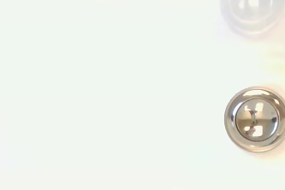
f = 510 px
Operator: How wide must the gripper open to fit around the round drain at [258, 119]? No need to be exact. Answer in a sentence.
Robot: The real width of the round drain at [258, 119] is roughly 6 centimetres.
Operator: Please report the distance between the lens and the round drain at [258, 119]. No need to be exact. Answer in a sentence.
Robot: From the viewpoint of this photo, the round drain at [258, 119] is 45 centimetres away.
